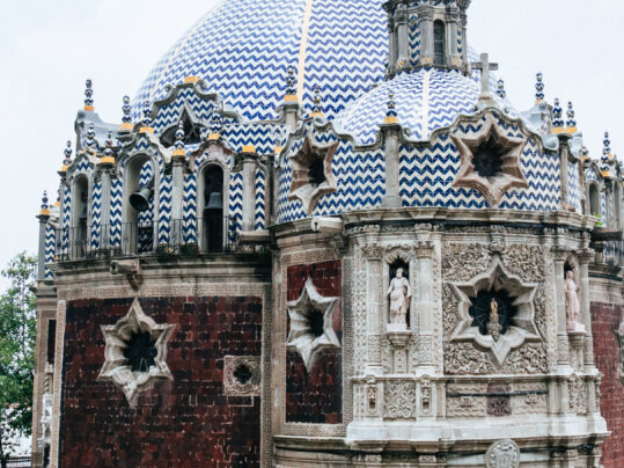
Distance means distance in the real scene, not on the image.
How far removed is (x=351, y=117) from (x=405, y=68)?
2.45 m

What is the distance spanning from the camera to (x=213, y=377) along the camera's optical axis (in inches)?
905

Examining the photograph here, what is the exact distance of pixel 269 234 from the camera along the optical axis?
74.4 feet

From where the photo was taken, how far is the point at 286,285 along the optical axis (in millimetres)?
22503

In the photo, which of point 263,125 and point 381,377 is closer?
point 381,377

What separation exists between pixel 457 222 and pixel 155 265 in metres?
6.72

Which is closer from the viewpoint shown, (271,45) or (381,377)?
(381,377)

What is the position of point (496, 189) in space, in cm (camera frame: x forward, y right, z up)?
(2125, 358, 87)

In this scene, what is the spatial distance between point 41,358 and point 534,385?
47.2ft

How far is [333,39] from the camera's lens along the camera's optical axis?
26.6 metres

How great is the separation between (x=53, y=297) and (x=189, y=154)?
8.07m

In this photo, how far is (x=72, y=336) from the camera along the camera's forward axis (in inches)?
980

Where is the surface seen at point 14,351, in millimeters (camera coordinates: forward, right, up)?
(41537, -11100, -4372)

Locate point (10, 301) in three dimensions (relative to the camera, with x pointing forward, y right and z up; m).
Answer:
(42.35, -11.47, -2.57)

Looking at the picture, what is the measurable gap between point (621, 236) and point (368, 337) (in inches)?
347

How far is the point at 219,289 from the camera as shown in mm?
23221

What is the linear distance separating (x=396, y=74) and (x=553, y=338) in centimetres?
707

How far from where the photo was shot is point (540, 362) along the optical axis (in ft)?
69.9

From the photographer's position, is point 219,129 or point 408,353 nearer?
point 408,353

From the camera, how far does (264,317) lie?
75.6 feet

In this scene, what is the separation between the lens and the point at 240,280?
2317 cm
